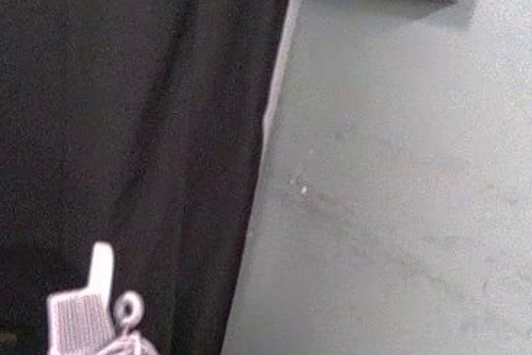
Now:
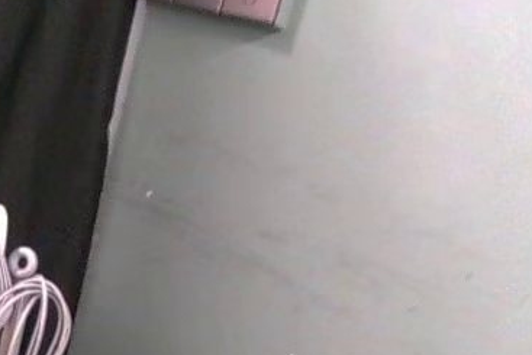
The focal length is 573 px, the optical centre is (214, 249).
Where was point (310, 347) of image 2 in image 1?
out of view
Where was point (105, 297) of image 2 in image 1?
[259, 294]
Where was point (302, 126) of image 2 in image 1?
[479, 115]
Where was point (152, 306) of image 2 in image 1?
[307, 307]
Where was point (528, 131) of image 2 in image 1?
out of view
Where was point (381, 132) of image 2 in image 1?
out of view
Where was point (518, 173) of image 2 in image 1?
out of view
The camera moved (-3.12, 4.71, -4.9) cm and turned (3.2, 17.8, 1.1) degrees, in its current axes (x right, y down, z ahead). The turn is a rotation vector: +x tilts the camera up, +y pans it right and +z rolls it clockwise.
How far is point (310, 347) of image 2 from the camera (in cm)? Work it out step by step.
Same point in image 1: out of view, so can't triangulate
Estimated depth ≈ 80.8 cm
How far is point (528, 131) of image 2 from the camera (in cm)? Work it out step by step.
Same point in image 1: out of view, so can't triangulate
Estimated depth ≈ 64.5 cm
